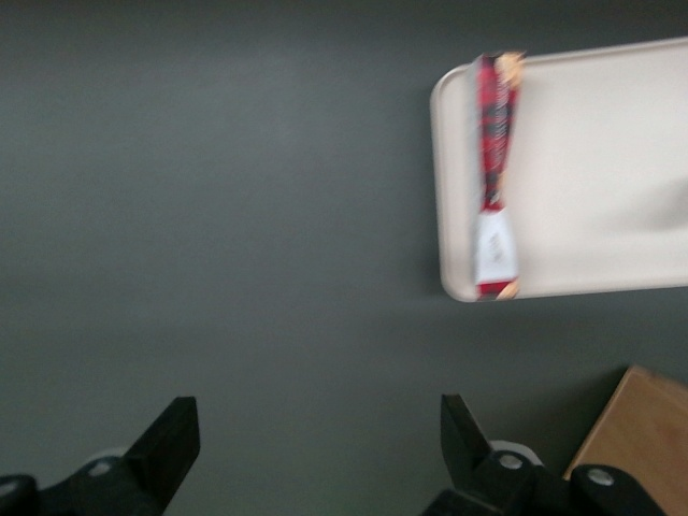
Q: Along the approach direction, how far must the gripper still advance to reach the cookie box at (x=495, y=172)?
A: Something like 27.6 centimetres.
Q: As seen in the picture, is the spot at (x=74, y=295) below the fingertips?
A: No.
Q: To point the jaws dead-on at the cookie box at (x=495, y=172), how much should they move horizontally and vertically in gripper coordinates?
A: It's 16.3 centimetres to the right and 10.0 centimetres up.
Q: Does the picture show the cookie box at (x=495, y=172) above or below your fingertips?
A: In the picture, the cookie box at (x=495, y=172) is above the fingertips.
